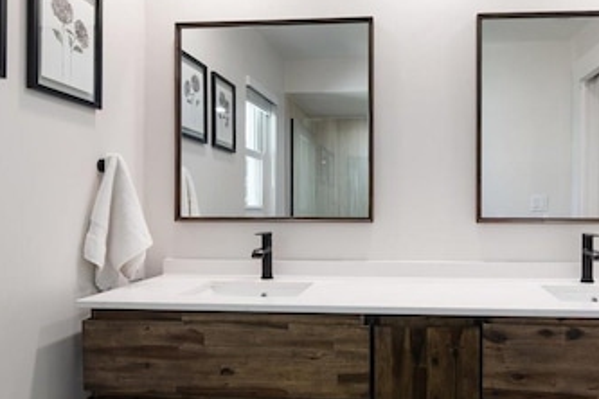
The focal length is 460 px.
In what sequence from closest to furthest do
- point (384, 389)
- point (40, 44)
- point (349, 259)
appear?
point (384, 389)
point (40, 44)
point (349, 259)

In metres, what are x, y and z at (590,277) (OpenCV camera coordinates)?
(1.08, 0.29, 1.52)

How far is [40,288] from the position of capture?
157cm

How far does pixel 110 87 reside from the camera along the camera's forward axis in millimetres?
1900

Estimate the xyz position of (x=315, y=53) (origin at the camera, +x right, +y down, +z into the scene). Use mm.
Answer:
(86, -591, 1901)

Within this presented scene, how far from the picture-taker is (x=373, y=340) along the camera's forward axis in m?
1.29

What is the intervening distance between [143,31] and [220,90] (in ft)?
1.35

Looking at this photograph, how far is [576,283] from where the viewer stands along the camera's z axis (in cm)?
154

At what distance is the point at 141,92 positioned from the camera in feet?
6.84

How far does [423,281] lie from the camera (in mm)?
1685

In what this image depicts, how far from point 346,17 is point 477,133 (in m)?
0.70

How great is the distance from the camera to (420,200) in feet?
5.89

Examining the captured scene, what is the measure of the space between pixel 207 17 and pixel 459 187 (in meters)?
1.25

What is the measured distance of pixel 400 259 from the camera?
5.89ft

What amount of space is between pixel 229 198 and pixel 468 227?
98 centimetres

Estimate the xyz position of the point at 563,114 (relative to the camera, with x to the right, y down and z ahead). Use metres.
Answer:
(1.02, -0.33, 1.62)

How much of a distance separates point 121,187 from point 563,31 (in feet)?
5.74

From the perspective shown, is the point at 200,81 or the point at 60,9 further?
the point at 200,81

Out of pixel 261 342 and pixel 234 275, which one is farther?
pixel 234 275

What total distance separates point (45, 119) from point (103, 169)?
0.91 feet

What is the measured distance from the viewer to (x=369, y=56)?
1.83 metres

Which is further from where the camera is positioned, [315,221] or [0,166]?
[315,221]

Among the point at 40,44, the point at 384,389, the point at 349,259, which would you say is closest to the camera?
the point at 384,389
